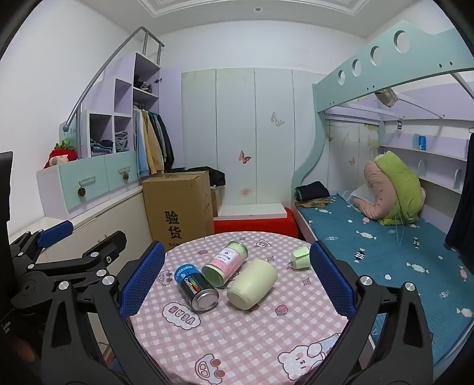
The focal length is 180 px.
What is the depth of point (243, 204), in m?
1.927
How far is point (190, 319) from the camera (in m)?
0.306
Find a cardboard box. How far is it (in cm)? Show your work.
Position in the image: (216, 193)
Edge pixels: (217, 186), (217, 216)
Apparent span = 216 - 186 = 30 px
Actual span ≈ 27.7 cm
Depth = focal length * actual span / apparent span = 180 * 27.7 / 30 = 166.2 cm
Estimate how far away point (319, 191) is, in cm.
160.7
